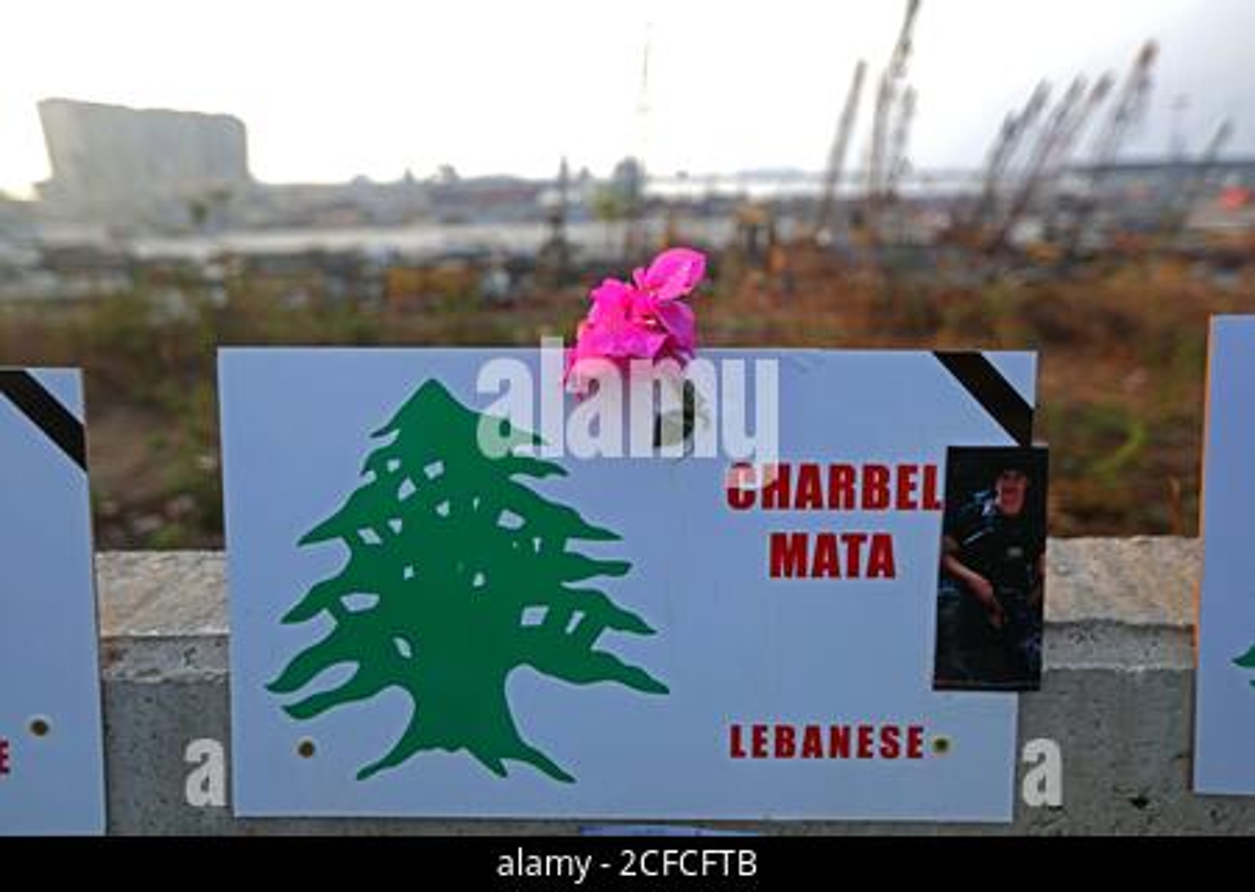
What is the depth value of the green cedar tree logo seen at x=458, y=589? (Unit: cm) A rough figure will do. Tell me briefly.
Estimated at 98 cm.
What is the distance between the camera and the white placard seen at x=617, y=650? (Unit: cm) A rough figure will do. Tell me briefly.
Roughly 98 cm from the viewpoint.
I'm wondering how far the green cedar tree logo seen at x=458, y=589 is from the pink flower seen at x=642, y=316. (Unit: cm) A rough figure will do. Tell me briefly.
Close to 21 cm.
I'm checking: the spot at x=810, y=570 further than 120 cm from the camera? Yes or no?
no
